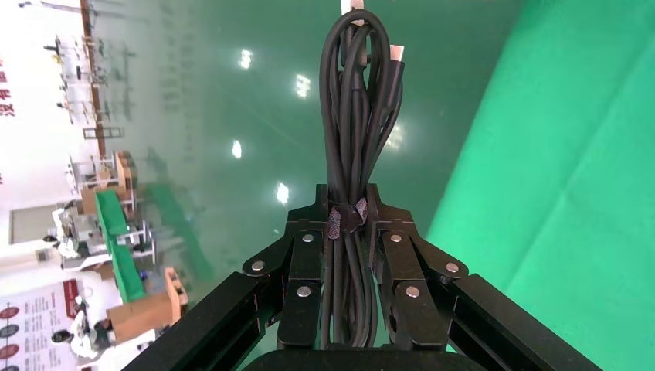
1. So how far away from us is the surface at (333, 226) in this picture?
I'd say 0.150 metres.
